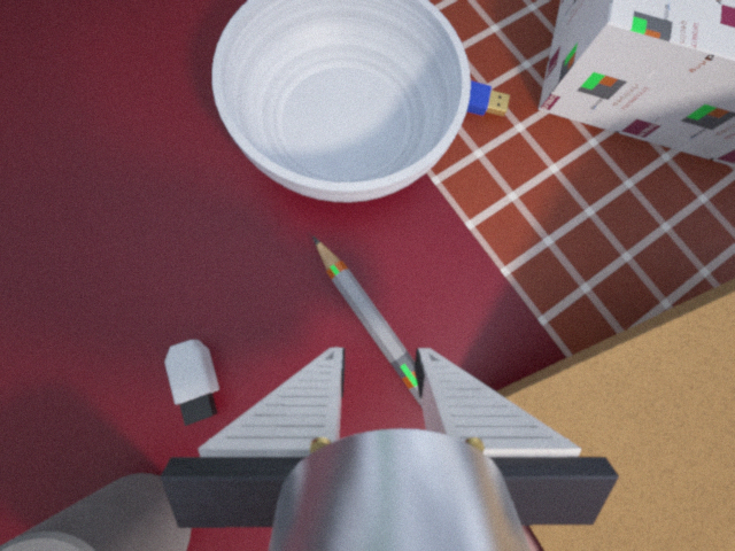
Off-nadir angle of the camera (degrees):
12
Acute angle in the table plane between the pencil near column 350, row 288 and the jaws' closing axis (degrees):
54
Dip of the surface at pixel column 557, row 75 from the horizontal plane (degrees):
90
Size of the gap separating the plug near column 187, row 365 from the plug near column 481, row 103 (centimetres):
20
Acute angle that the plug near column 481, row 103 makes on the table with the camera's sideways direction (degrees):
13
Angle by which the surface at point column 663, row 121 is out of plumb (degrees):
0
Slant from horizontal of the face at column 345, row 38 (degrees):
43
